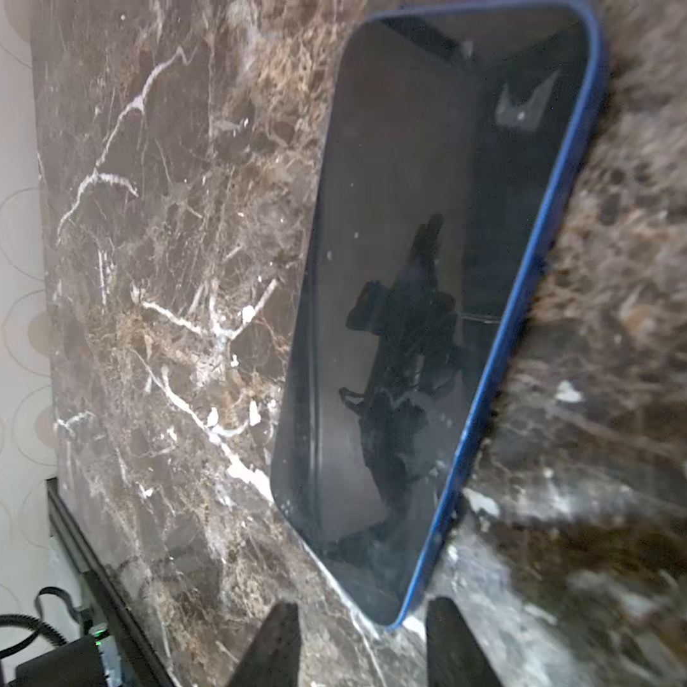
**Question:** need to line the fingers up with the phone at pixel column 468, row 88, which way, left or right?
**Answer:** Right.

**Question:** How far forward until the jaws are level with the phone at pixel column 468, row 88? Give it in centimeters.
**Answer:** About 4.8cm.

